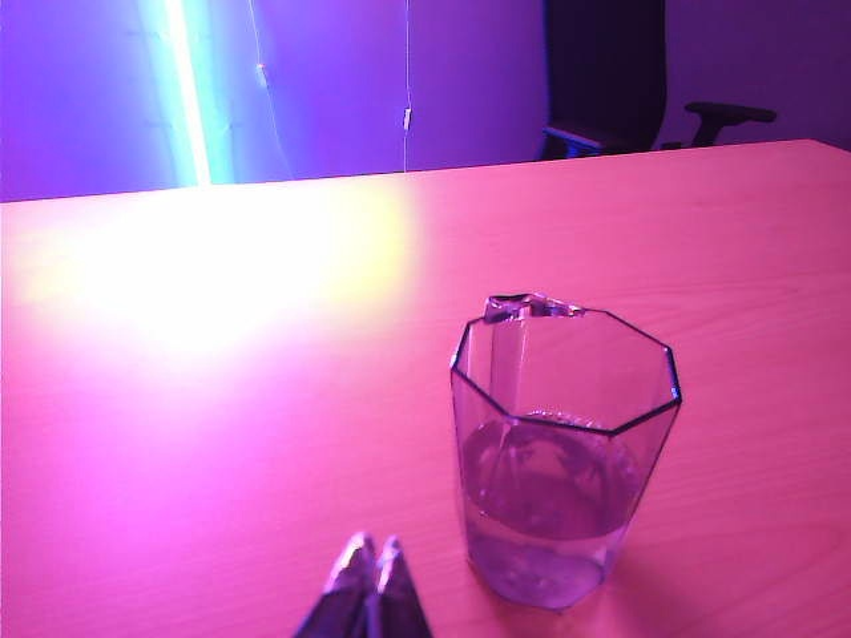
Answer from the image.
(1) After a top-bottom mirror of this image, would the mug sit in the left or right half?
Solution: right
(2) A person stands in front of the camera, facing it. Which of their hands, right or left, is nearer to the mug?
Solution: left
